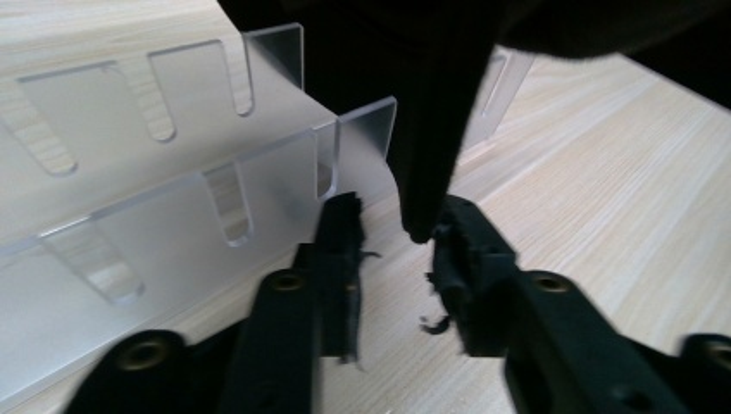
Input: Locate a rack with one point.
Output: (174, 197)
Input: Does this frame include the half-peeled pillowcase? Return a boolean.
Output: False
